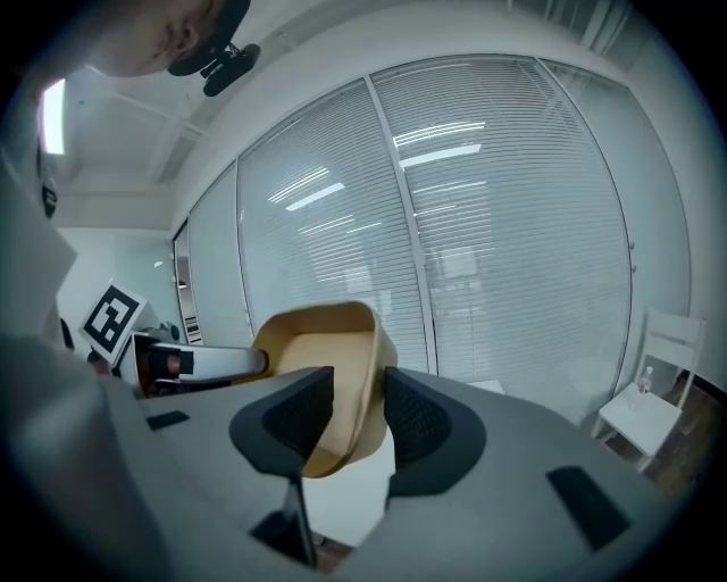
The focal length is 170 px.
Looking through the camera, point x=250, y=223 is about 93.4cm away.
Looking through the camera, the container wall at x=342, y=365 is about 13.4cm away.
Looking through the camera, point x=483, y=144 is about 48.3cm away.
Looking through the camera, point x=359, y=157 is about 67.2cm away.
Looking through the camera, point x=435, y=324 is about 63.3cm away.
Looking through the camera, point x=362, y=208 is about 69.3cm away.
